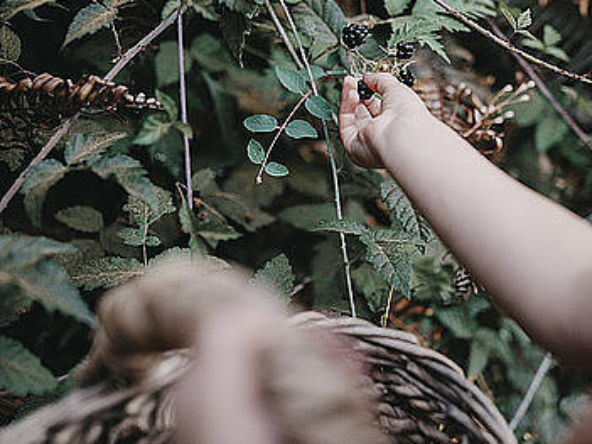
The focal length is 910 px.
Operator: What distance separates the serrated leaf at (105,272) from the camera? A rough figure will do. Write numbers in words.
Robot: thirty-three inches
Operator: How far into the scene is the berry stem at (182,61), counting from the camera? A rough figure will do. Write numbers in words.
Robot: thirty-seven inches
